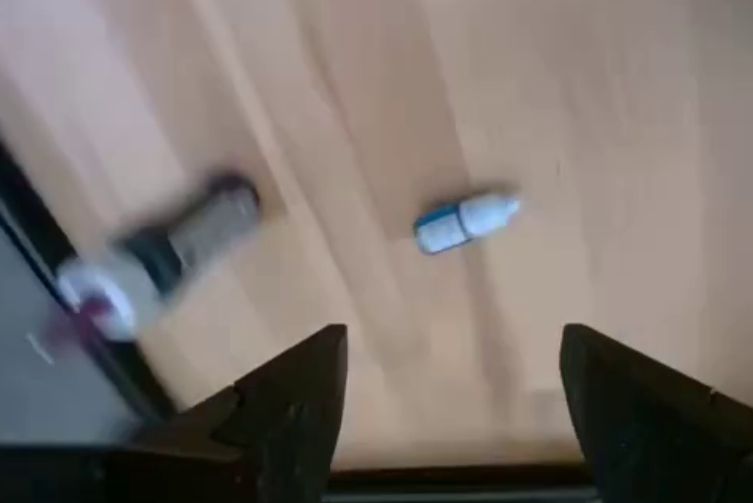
**If the small blue-capped bottle at (467, 221) tows the bigger bottle at (163, 260) behind it, which way is the pair heading in the image, left or right? Answer in JSON.**
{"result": "right"}

**Which is horizontally closer to the left edge of the image, the bigger bottle at (163, 260) or the small blue-capped bottle at (467, 221)? Answer in JSON.**
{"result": "the bigger bottle"}

